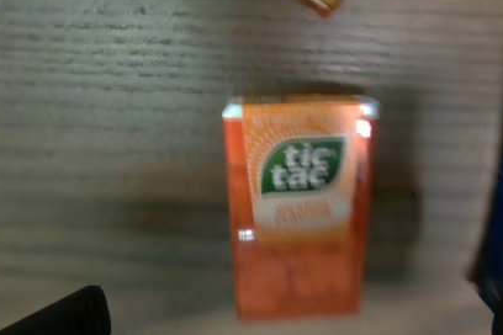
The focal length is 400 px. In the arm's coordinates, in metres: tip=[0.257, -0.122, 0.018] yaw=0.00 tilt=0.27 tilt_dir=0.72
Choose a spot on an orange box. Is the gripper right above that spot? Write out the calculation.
Orange box: at (298, 206)
Where the gripper would land: (285, 282)
Offset right in the image ≈ 0.003 m
Offset up in the image ≈ 0.023 m
Image right, in the arm's axes = (cos(yaw), sin(yaw)) = (cos(0.00), sin(0.00)) = (1.000, 0.000)
Image up, in the arm's axes = (-sin(yaw), cos(yaw)) = (0.000, 1.000)
Move = offset right × image right + offset up × image up = 0.003 × (1.000, 0.000) + 0.023 × (0.000, 1.000) = (0.003, 0.023) m
Target = tip + move = (0.257, -0.122) + (0.003, 0.023) = (0.260, -0.099) m
Distance to move = √(0.003² + 0.023²) = 0.023 m
Lined up (within 0.02 m)? 0.023 ≥ 0.02, so no
